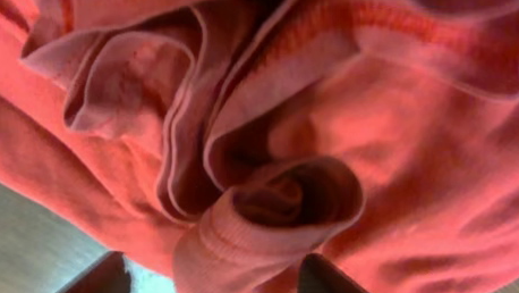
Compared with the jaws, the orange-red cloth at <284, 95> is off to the right.
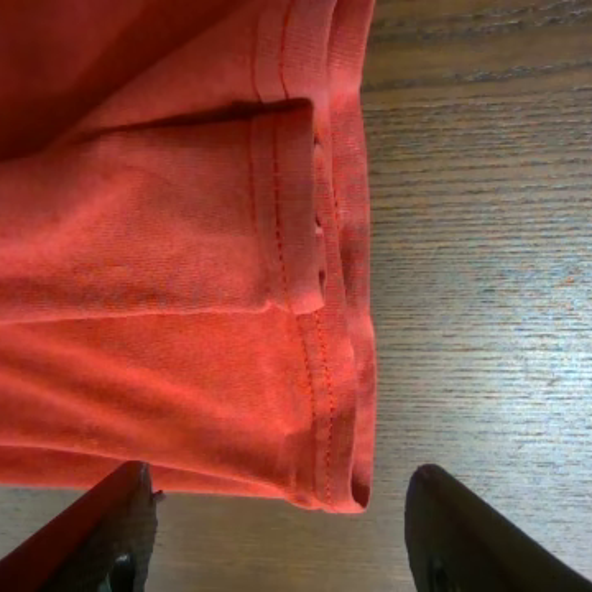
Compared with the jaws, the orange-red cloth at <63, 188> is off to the left.
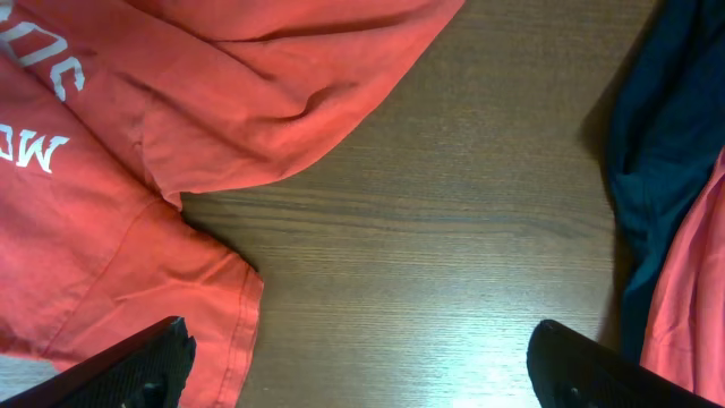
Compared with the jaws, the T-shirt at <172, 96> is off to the left.
